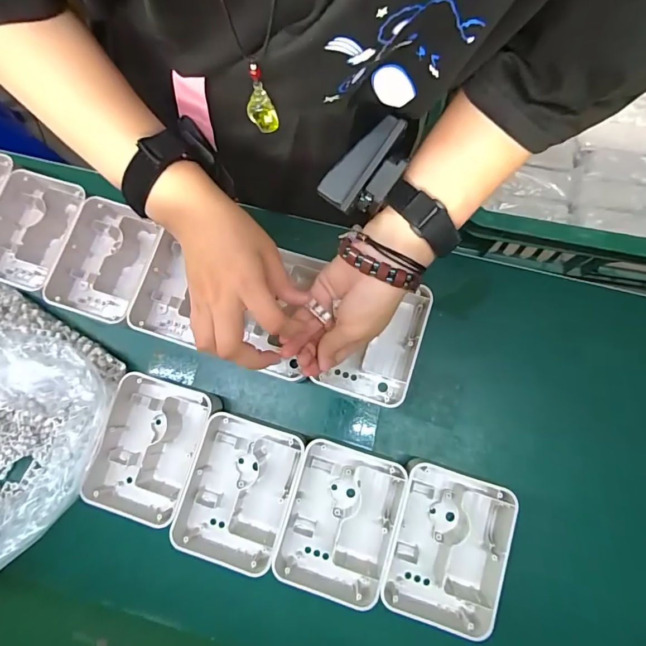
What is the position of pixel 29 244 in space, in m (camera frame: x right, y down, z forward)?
(-0.322, -0.087, 0.447)

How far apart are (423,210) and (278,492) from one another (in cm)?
30.3

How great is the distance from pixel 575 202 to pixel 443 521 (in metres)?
0.413

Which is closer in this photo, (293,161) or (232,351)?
(232,351)

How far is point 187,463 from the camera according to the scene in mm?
421

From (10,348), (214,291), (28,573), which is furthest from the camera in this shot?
(28,573)

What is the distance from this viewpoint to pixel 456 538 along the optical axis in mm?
383

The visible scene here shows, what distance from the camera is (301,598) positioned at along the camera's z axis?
0.468 meters

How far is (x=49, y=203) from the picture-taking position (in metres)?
0.454

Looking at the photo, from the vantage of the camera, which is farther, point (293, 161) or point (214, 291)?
point (293, 161)

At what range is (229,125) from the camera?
33.9cm

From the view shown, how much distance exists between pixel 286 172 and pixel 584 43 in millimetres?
236

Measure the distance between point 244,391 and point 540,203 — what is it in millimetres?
428

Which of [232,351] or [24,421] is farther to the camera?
[24,421]

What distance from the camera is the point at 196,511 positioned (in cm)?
40.5

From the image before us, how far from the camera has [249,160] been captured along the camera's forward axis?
365mm

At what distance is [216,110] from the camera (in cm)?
33.2

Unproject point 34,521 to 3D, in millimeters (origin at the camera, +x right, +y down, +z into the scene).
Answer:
(-253, 174, 358)

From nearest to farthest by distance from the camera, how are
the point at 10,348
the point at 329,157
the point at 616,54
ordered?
the point at 616,54, the point at 329,157, the point at 10,348

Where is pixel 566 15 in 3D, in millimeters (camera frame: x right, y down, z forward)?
(121, -152, 202)

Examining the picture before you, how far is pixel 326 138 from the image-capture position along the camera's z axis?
342 mm

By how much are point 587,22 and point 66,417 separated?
1.631 feet

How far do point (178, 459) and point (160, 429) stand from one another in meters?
0.036
